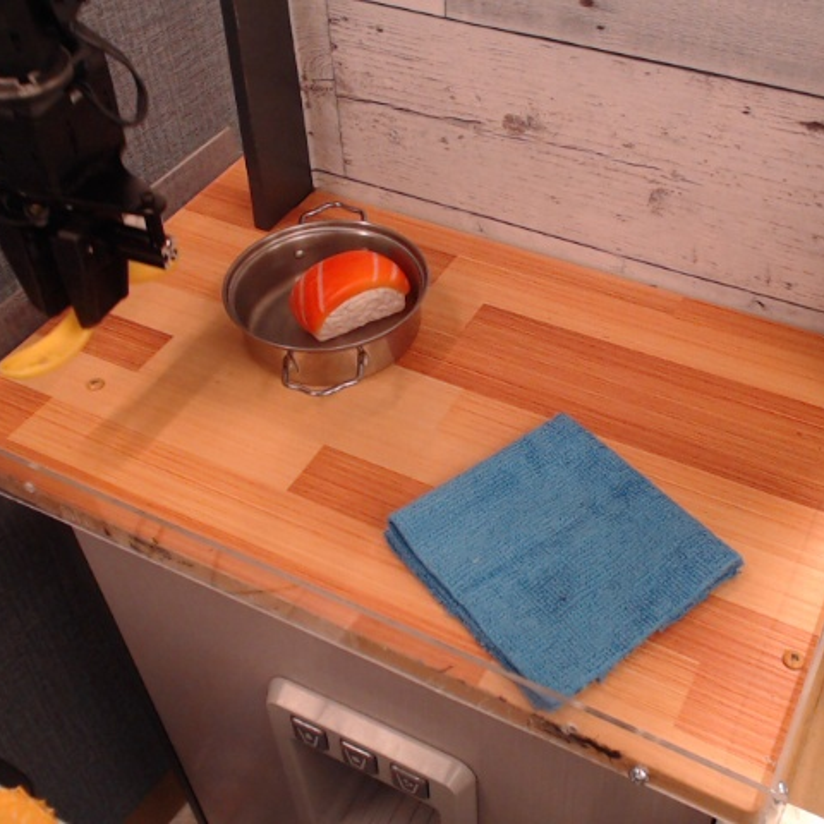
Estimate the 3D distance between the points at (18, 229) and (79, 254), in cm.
2.8
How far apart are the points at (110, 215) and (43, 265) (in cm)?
4.3
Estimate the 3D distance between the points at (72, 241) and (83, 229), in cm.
0.6
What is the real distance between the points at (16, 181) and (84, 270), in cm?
4.1
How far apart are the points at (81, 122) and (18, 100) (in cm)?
3.5
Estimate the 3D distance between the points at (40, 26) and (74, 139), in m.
0.046
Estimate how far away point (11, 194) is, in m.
0.419
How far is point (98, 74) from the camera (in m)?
0.402
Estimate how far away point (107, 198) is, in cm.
40.1
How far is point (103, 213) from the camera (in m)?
0.414
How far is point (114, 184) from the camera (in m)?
0.408
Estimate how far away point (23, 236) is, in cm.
42.1
